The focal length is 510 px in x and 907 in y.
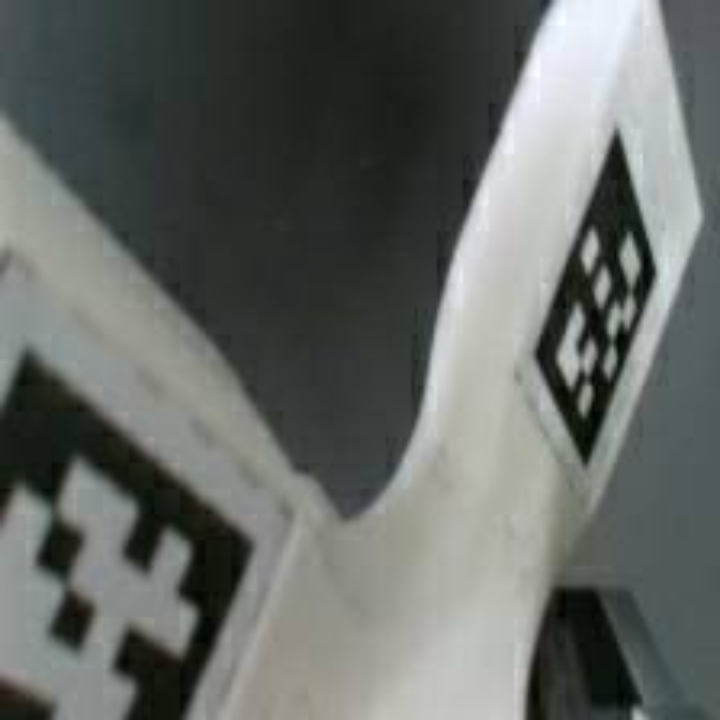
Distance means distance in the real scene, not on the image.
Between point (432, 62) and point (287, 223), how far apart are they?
43 millimetres

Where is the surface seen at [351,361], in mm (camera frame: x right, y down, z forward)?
(-4, 1, 140)

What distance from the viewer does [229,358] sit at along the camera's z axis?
0.138 m

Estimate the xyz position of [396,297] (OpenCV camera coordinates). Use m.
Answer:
(0.009, -0.009, 0.136)

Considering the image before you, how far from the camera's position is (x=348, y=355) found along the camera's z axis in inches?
5.48

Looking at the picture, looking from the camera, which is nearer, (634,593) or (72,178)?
(72,178)

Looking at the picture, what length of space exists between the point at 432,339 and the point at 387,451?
0.075 feet

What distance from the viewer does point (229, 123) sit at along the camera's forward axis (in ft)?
0.413

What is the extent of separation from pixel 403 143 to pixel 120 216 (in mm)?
73

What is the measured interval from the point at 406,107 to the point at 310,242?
0.102 ft

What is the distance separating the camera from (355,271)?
13.4 cm

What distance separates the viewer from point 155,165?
0.419ft

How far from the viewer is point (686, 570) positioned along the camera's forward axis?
0.156 m

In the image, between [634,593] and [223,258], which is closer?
[223,258]

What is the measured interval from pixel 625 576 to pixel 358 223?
0.102 m

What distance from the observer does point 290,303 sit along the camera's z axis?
136mm

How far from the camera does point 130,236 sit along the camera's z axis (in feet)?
0.429

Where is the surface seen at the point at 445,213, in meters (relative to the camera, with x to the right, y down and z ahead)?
(0.021, -0.021, 0.132)

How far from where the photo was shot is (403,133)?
0.417 ft

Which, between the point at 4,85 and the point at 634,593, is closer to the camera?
the point at 4,85

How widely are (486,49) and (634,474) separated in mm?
82
